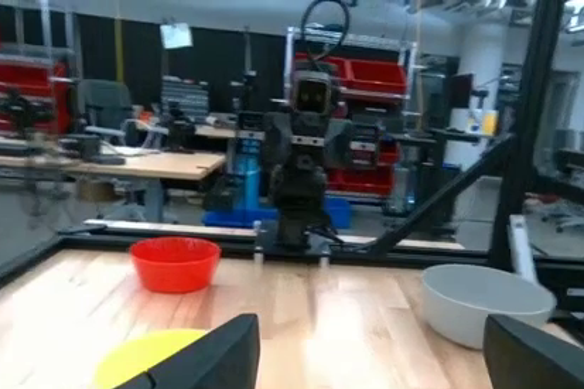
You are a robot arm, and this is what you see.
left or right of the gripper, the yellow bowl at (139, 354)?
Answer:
left
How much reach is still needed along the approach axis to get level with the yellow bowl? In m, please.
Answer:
roughly 0.23 meters
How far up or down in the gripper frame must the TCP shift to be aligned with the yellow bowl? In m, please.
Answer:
down by 0.15 meters
